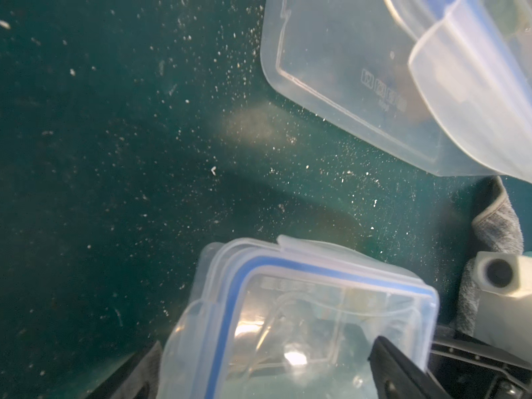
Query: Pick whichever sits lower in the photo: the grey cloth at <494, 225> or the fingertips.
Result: the fingertips
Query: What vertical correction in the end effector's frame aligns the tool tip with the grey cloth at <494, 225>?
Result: down by 36 mm
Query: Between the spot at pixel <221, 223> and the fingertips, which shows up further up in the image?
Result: the spot at pixel <221, 223>
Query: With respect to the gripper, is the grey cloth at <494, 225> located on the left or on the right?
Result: right
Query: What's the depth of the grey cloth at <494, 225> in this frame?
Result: approx. 257 mm
